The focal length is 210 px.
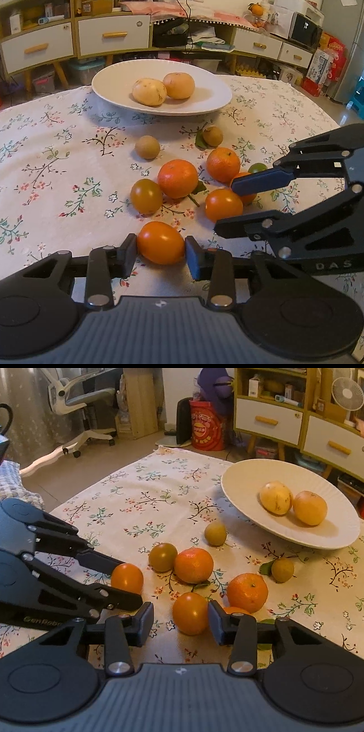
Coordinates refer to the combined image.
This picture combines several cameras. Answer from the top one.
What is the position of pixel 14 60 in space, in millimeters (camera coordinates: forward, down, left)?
(626, -611, 780)

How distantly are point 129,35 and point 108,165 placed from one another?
978 millimetres

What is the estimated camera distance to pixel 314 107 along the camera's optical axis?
0.46 meters

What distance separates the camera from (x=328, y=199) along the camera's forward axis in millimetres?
100

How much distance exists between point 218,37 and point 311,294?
4.844 ft

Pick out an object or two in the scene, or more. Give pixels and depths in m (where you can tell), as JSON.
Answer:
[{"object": "white plate", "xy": [203, 103]}, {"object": "orange tomato", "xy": [160, 243], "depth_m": 0.142}, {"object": "green-brown tomato", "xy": [146, 195], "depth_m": 0.176}, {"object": "small green fruit", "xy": [256, 167]}]

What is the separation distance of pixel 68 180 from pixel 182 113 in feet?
0.47

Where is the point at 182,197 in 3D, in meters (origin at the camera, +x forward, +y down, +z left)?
(0.207, 0.015, -0.001)

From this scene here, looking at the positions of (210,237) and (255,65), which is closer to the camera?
(210,237)

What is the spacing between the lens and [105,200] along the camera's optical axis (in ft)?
0.62

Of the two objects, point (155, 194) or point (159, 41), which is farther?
point (159, 41)

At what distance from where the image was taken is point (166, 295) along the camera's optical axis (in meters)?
0.14

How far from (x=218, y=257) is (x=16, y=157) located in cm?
25.3

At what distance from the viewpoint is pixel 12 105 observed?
2.646 feet

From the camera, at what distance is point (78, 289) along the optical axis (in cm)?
13.2

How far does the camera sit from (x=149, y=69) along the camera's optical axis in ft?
1.13

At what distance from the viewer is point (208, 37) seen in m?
1.05

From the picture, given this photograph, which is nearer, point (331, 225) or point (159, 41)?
point (331, 225)
